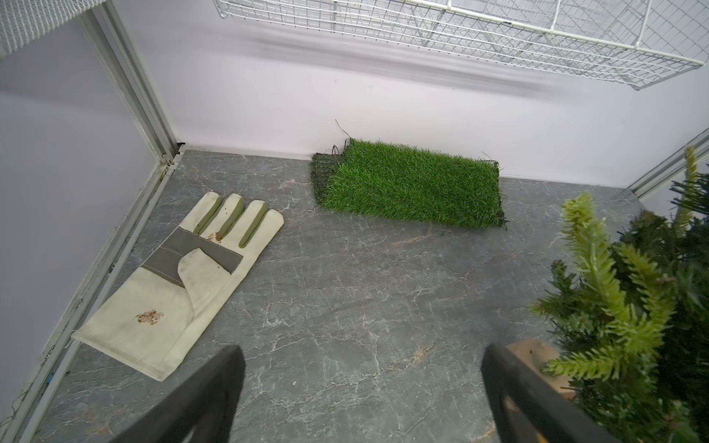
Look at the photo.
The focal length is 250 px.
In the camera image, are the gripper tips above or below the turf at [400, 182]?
Below.
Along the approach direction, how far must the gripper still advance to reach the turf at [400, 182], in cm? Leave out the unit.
39.9
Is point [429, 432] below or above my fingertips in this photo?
Below.
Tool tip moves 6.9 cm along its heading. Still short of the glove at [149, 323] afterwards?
Yes.
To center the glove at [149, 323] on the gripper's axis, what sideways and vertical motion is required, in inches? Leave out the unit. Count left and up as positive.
[10.3, -6.4]
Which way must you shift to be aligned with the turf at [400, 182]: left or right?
right
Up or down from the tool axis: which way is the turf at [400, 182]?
down
